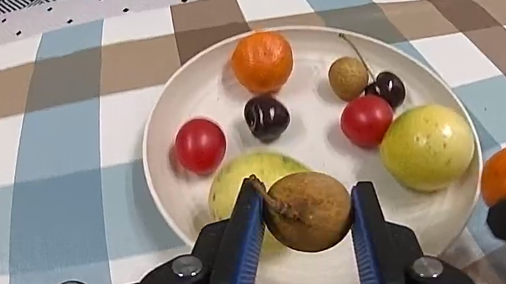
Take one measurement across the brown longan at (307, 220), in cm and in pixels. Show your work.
True span ≈ 2.5 cm
Edge pixels: (307, 170), (307, 252)
Span in pixels = 252 − 170 = 82 px
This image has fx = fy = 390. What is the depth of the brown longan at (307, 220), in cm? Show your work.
Depth = focal length × true span ÷ span in pixels = 390 × 2.5 ÷ 82 = 11.9 cm
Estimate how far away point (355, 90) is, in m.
0.262
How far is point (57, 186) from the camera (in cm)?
20.0
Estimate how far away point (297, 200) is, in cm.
11.0
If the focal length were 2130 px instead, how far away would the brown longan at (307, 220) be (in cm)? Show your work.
Depth = focal length × true span ÷ span in pixels = 2130 × 2.5 ÷ 82 = 64.9 cm
